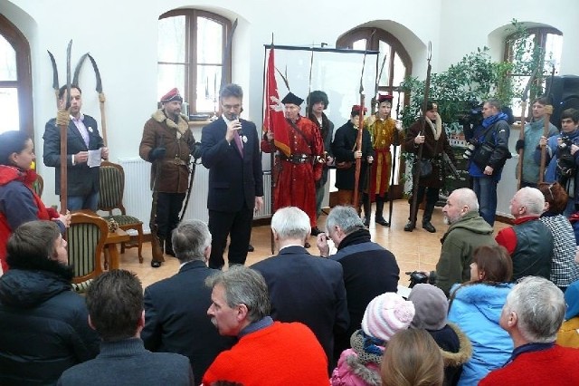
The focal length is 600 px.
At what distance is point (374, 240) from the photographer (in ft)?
22.7

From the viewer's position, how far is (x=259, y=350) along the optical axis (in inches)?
73.0

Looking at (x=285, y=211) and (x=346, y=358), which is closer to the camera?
(x=346, y=358)

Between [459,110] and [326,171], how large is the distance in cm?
189

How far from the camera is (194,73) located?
6.93 metres

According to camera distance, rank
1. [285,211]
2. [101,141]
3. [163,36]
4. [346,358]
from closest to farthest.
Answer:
[346,358], [285,211], [101,141], [163,36]

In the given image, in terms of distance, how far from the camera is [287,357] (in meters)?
1.84

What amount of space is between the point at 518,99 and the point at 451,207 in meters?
4.99

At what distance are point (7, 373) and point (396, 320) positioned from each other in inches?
57.9

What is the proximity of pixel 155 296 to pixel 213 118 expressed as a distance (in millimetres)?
4691

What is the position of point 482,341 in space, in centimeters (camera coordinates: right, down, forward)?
(82, 63, 256)

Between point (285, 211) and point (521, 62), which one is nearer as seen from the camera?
point (285, 211)

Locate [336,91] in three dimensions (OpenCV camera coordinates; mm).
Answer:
(581, -1245, 7402)

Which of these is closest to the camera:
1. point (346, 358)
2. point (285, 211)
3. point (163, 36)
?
point (346, 358)

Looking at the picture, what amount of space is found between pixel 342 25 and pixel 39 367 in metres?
6.37

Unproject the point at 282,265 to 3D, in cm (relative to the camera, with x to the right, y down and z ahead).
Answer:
(-3, 30, 256)

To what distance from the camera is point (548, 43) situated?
7.93 meters

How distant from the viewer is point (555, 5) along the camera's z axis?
7508 mm

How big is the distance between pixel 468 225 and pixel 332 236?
86cm

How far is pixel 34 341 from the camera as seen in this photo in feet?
7.22

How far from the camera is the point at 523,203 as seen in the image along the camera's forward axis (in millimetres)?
3533

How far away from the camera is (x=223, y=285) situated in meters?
2.06

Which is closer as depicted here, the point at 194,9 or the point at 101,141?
the point at 101,141
